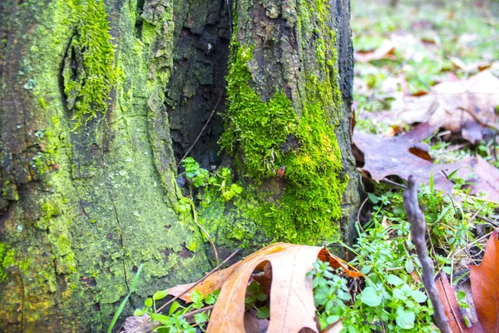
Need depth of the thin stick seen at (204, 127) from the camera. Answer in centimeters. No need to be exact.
34 centimeters
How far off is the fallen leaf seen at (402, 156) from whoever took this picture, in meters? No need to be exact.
0.41 meters
